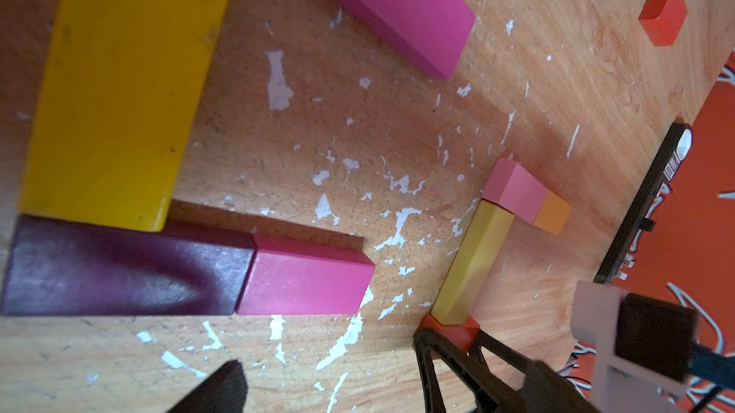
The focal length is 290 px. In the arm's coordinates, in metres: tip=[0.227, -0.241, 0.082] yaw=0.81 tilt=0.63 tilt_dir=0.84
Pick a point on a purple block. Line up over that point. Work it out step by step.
Purple block: pixel (79, 268)
Where the gripper would land: (320, 290)
Error right in the picture: about -0.068 m
Error up in the picture: about 0.038 m
Picture right, in the arm's axes = (cos(yaw), sin(yaw)) = (cos(0.81), sin(0.81)) = (0.689, 0.724)
Picture up, in the arm's axes = (-sin(yaw), cos(yaw)) = (-0.724, 0.689)
Move = error right * picture right + error up * picture up = -0.068 * (0.689, 0.724) + 0.038 * (-0.724, 0.689) = (-0.074, -0.023) m
Goal = tip + move = (0.227, -0.241) + (-0.074, -0.023) = (0.153, -0.264) m
Distance to move = sqrt((-0.074)^2 + (-0.023)^2) = 0.077 m
Lined up already (within 0.02 m)? 0.077 >= 0.02, so no
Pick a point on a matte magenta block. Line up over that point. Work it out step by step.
Matte magenta block: pixel (512, 188)
Where the gripper would land: (320, 290)
Error right in the picture: about 0.140 m
Error up in the picture: about 0.016 m
Picture right, in the arm's axes = (cos(yaw), sin(yaw)) = (cos(0.81), sin(0.81)) = (0.689, 0.724)
Picture up, in the arm's axes = (-sin(yaw), cos(yaw)) = (-0.724, 0.689)
Move = error right * picture right + error up * picture up = 0.140 * (0.689, 0.724) + 0.016 * (-0.724, 0.689) = (0.085, 0.112) m
Goal = tip + move = (0.227, -0.241) + (0.085, 0.112) = (0.312, -0.129) m
Distance to move = sqrt(0.085^2 + 0.112^2) = 0.141 m
Lined up already (within 0.02 m)? 0.141 >= 0.02, so no
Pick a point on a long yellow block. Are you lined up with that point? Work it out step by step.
Long yellow block: pixel (484, 238)
Where the gripper would land: (320, 290)
Error right in the picture: about 0.120 m
Error up in the picture: about -0.014 m (measured parallel to the ground, though from here the point appears above the landing spot)
Picture right, in the arm's axes = (cos(yaw), sin(yaw)) = (cos(0.81), sin(0.81)) = (0.689, 0.724)
Picture up, in the arm's axes = (-sin(yaw), cos(yaw)) = (-0.724, 0.689)
Move = error right * picture right + error up * picture up = 0.120 * (0.689, 0.724) + (-0.014) * (-0.724, 0.689) = (0.093, 0.077) m
Goal = tip + move = (0.227, -0.241) + (0.093, 0.077) = (0.320, -0.164) m
Distance to move = sqrt(0.093^2 + 0.077^2) = 0.121 m
Lined up (within 0.02 m)? 0.121 >= 0.02, so no
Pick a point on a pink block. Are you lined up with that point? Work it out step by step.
Pink block: pixel (408, 3)
Where the gripper would land: (320, 290)
Error right in the picture: about 0.046 m
Error up in the picture: about 0.107 m
Picture right, in the arm's axes = (cos(yaw), sin(yaw)) = (cos(0.81), sin(0.81)) = (0.689, 0.724)
Picture up, in the arm's axes = (-sin(yaw), cos(yaw)) = (-0.724, 0.689)
Move = error right * picture right + error up * picture up = 0.046 * (0.689, 0.724) + 0.107 * (-0.724, 0.689) = (-0.046, 0.107) m
Goal = tip + move = (0.227, -0.241) + (-0.046, 0.107) = (0.181, -0.134) m
Distance to move = sqrt((-0.046)^2 + 0.107^2) = 0.116 m
Lined up (within 0.02 m)? 0.116 >= 0.02, so no
